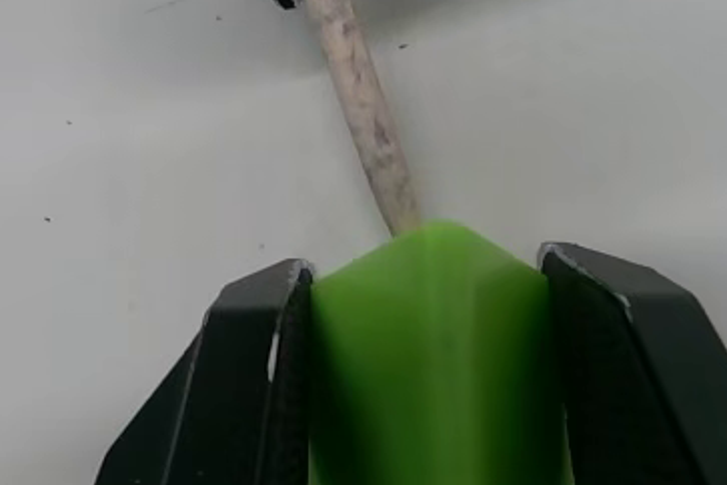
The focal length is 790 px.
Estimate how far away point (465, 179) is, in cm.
10.6
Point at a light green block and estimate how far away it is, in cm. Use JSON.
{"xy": [433, 377], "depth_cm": 7.9}
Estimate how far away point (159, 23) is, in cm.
11.8
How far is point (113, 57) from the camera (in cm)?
11.7
